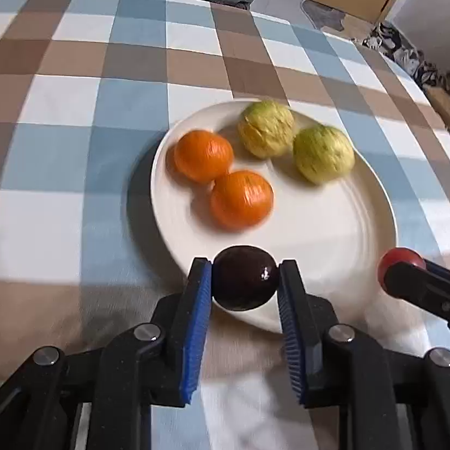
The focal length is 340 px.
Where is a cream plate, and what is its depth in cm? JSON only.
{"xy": [335, 227], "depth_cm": 26.9}
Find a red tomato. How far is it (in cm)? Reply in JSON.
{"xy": [396, 255], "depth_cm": 18.4}
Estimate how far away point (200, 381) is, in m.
0.169
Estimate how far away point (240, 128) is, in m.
0.256
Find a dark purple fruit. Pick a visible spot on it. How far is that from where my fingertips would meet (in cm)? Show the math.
Where the fingertips would meet: at (243, 270), depth ≈ 13.1 cm
Dark purple fruit: at (245, 272), depth ≈ 11.9 cm
Ahead = object depth - fingertip depth = 11.9 - 13.1 = -1.2 cm
Right of the fingertips ≈ 0.1 cm
Down from the fingertips ≈ -0.2 cm
Straight-line distance = √(ahead² + right² + down²) = √((-1.2)² + 0.1² + (-0.2)²) = 1.2 cm
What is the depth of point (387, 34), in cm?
188.6
